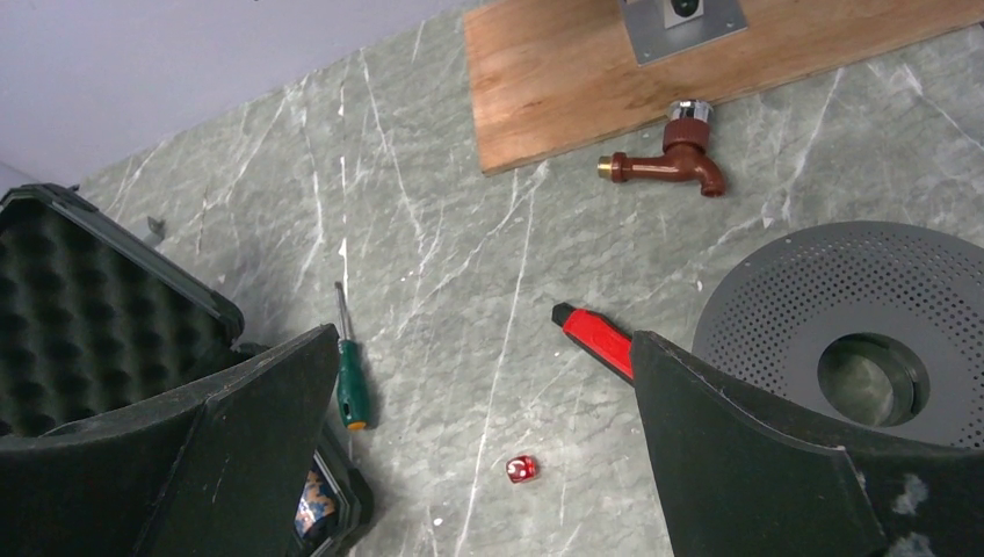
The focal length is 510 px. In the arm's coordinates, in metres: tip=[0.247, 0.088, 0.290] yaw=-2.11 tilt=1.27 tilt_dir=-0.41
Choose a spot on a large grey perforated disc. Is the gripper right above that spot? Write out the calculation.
Large grey perforated disc: pixel (883, 279)
Spot straight below the gripper: (632, 421)
Gap right in the image ≈ 0.169 m
Gap up in the image ≈ 0.073 m
Image right, in the arm's axes = (cos(yaw), sin(yaw)) = (cos(-2.11), sin(-2.11)) = (-0.513, -0.858)
Image up, in the arm's axes = (-sin(yaw), cos(yaw)) = (0.858, -0.513)
Move = gap right · image right + gap up · image up = 0.169 · (-0.513, -0.858) + 0.073 · (0.858, -0.513) = (-0.024, -0.182) m
New position = tip + move = (0.247, 0.088) + (-0.024, -0.182) = (0.223, -0.094) m
Distance to move = √((-0.024)² + (-0.182)²) = 0.184 m
Lined up (within 0.02 m)? 0.184 ≥ 0.02, so no
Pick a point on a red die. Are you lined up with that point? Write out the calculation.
Red die: pixel (521, 467)
Spot straight below the gripper: (632, 421)
Gap right in the image ≈ -0.085 m
Gap up in the image ≈ -0.032 m
Image right, in the arm's axes = (cos(yaw), sin(yaw)) = (cos(-2.11), sin(-2.11)) = (-0.513, -0.858)
Image up, in the arm's axes = (-sin(yaw), cos(yaw)) = (0.858, -0.513)
Move = gap right · image right + gap up · image up = -0.085 · (-0.513, -0.858) + (-0.032) · (0.858, -0.513) = (0.016, 0.089) m
New position = tip + move = (0.247, 0.088) + (0.016, 0.089) = (0.263, 0.177) m
Distance to move = √(0.016² + 0.089²) = 0.090 m
Lined up (within 0.02 m)? 0.090 ≥ 0.02, so no
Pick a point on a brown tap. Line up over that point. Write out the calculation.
Brown tap: pixel (685, 165)
Spot straight below the gripper: (632, 421)
Gap right in the image ≈ 0.066 m
Gap up in the image ≈ 0.203 m
Image right, in the arm's axes = (cos(yaw), sin(yaw)) = (cos(-2.11), sin(-2.11)) = (-0.513, -0.858)
Image up, in the arm's axes = (-sin(yaw), cos(yaw)) = (0.858, -0.513)
Move = gap right · image right + gap up · image up = 0.066 · (-0.513, -0.858) + 0.203 · (0.858, -0.513) = (0.140, -0.161) m
New position = tip + move = (0.247, 0.088) + (0.140, -0.161) = (0.387, -0.073) m
Distance to move = √(0.140² + (-0.161)²) = 0.213 m
Lined up to begin with (within 0.02 m)? 0.213 ≥ 0.02, so no
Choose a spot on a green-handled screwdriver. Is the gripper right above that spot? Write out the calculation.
Green-handled screwdriver: pixel (353, 393)
Spot straight below the gripper: (632, 421)
Gap right in the image ≈ -0.245 m
Gap up in the image ≈ 0.031 m
Image right, in the arm's axes = (cos(yaw), sin(yaw)) = (cos(-2.11), sin(-2.11)) = (-0.513, -0.858)
Image up, in the arm's axes = (-sin(yaw), cos(yaw)) = (0.858, -0.513)
Move = gap right · image right + gap up · image up = -0.245 · (-0.513, -0.858) + 0.031 · (0.858, -0.513) = (0.152, 0.194) m
New position = tip + move = (0.247, 0.088) + (0.152, 0.194) = (0.399, 0.282) m
Distance to move = √(0.152² + 0.194²) = 0.246 m
Lined up (within 0.02 m)? 0.246 ≥ 0.02, so no
